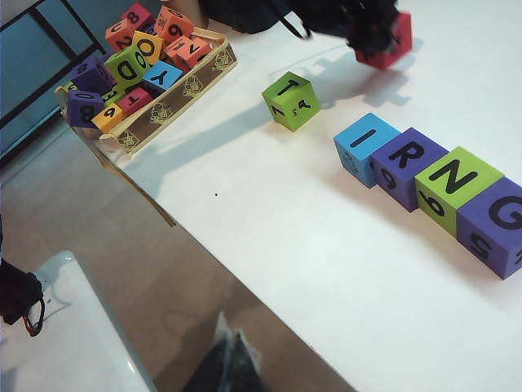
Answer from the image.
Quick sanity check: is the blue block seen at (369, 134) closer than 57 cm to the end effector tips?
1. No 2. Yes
2
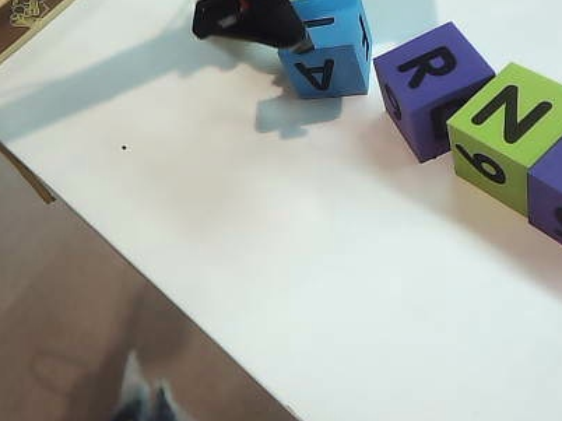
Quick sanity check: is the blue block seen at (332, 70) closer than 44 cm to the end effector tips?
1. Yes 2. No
1
